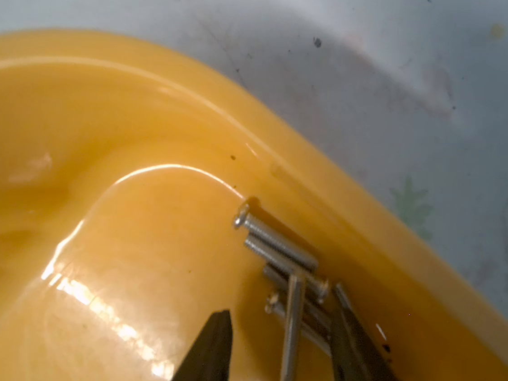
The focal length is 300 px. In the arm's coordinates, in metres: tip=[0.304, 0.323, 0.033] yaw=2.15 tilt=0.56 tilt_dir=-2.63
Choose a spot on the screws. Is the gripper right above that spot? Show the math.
Screws: at (289, 337)
Where the gripper would land: (274, 309)
Offset right in the image ≈ 0.005 m
Offset up in the image ≈ -0.007 m
Image right, in the arm's axes = (cos(yaw), sin(yaw)) = (cos(2.15), sin(2.15)) = (-0.547, 0.837)
Image up, in the arm's axes = (-sin(yaw), cos(yaw)) = (-0.837, -0.547)
Move = offset right × image right + offset up × image up = 0.005 × (-0.547, 0.837) + (-0.007) × (-0.837, -0.547) = (0.003, 0.008) m
Target = tip + move = (0.304, 0.323) + (0.003, 0.008) = (0.307, 0.331) m
Distance to move = √(0.003² + 0.008²) = 0.009 m
Lined up (within 0.02 m)? 0.009 < 0.02, so yes
